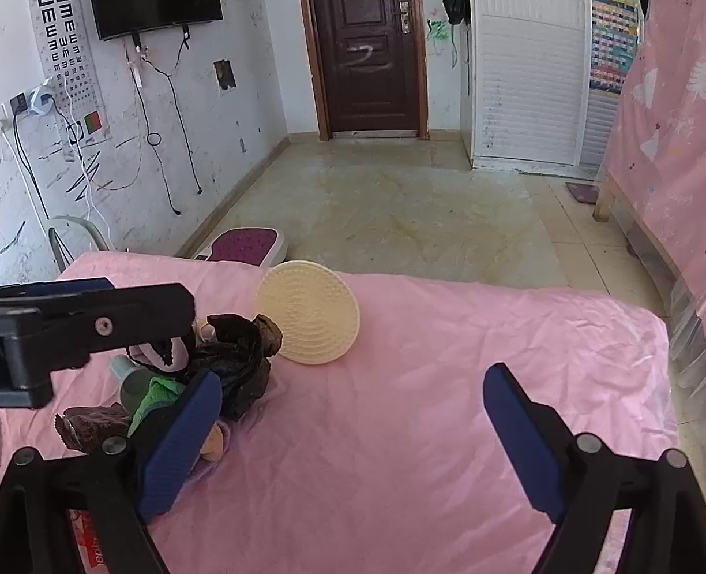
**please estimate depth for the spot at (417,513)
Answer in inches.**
5.5

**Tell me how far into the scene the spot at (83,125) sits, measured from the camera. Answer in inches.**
35.1

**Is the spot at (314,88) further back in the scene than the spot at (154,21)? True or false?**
true

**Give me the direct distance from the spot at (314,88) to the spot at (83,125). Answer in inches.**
78.5

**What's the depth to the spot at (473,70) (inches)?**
69.6

